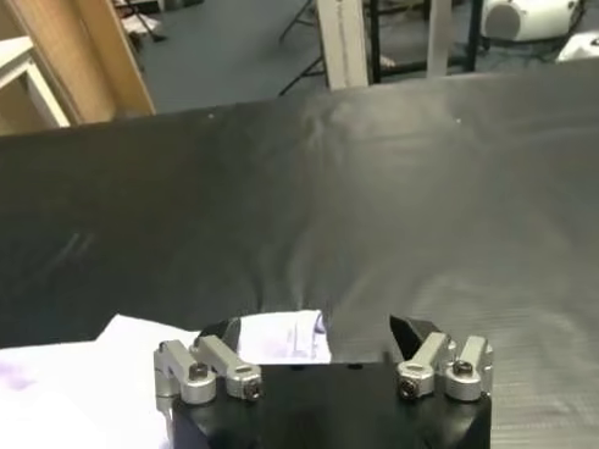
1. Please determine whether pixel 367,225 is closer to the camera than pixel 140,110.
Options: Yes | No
Yes
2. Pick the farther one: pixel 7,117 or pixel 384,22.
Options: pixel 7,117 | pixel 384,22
pixel 384,22
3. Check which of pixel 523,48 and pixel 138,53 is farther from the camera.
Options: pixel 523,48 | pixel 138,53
pixel 138,53
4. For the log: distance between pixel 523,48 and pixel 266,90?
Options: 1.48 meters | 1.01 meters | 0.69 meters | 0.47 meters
1.48 meters
